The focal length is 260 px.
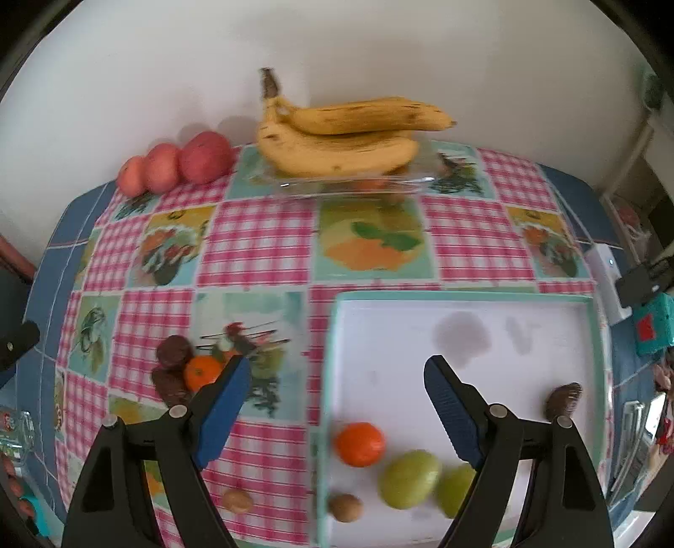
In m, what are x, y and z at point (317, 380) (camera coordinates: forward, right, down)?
(0.208, -0.015, 0.076)

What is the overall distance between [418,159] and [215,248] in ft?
0.793

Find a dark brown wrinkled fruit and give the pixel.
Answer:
[563, 398]

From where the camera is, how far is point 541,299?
0.646 ft

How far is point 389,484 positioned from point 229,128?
47.9 centimetres

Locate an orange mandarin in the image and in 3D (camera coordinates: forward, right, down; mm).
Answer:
(359,444), at (155, 16, 106)

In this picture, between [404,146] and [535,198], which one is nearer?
[404,146]

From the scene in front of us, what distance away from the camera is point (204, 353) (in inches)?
8.63

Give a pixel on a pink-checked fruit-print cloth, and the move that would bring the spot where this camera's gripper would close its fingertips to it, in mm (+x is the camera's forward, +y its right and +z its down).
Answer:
[261, 245], offset (128, -78, -83)

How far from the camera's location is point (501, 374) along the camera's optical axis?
0.191m

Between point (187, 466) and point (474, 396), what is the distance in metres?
0.092

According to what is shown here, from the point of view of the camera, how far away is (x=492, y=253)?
23.9cm

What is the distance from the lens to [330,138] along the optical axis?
24.9 centimetres

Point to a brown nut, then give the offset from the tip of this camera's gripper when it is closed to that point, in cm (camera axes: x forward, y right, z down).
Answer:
[346,507], offset (1.2, 0.6, 12.4)

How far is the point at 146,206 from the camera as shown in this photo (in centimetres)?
31.0

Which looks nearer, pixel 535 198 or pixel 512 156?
pixel 535 198

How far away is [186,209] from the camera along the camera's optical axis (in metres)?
0.294

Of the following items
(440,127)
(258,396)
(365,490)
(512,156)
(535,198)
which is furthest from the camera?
(512,156)

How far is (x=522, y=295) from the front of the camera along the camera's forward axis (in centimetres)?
19.3

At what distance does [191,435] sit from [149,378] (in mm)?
216

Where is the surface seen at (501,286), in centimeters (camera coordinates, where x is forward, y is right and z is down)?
(22.3, 16.6, -0.3)
